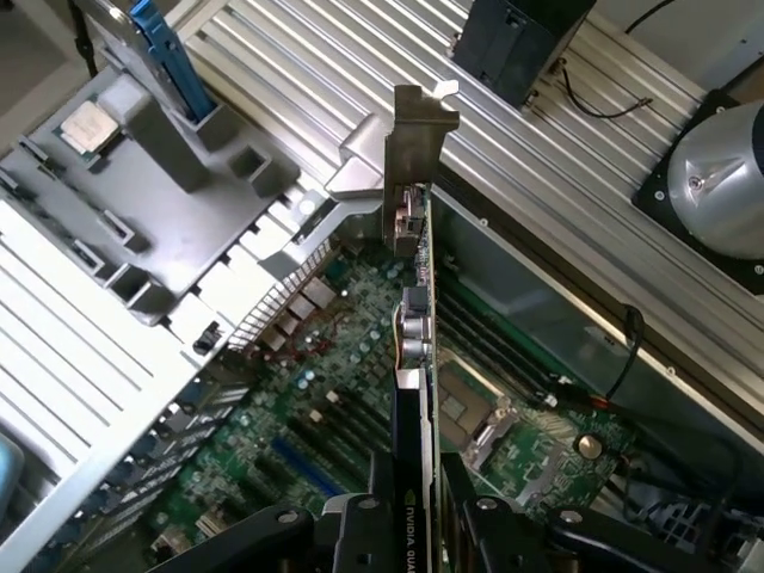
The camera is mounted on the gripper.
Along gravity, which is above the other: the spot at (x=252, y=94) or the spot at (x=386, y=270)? the spot at (x=386, y=270)
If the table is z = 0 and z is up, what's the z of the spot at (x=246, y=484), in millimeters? 21 mm
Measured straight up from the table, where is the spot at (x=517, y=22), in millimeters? 92 mm
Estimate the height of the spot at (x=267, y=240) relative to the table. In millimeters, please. 0 mm
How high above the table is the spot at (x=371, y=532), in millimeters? 341 mm
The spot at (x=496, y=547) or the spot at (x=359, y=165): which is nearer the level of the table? the spot at (x=359, y=165)
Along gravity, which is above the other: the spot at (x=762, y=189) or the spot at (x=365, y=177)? the spot at (x=365, y=177)
